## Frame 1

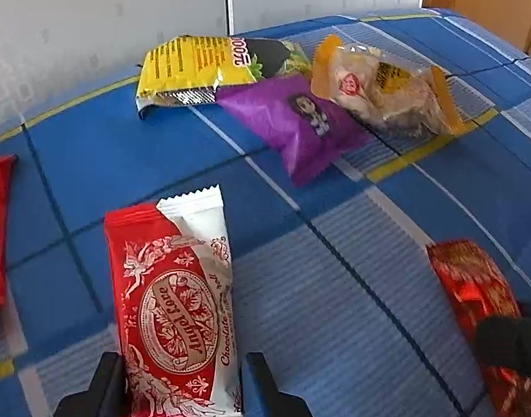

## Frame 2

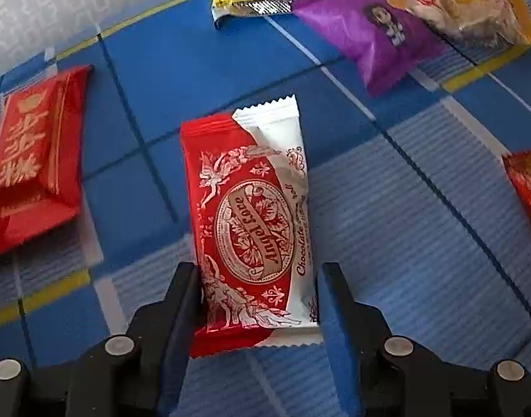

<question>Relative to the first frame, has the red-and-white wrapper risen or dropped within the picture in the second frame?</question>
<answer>Risen</answer>
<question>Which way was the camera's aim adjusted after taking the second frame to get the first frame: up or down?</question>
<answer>Up</answer>
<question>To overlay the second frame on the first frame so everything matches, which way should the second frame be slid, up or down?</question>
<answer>Down</answer>
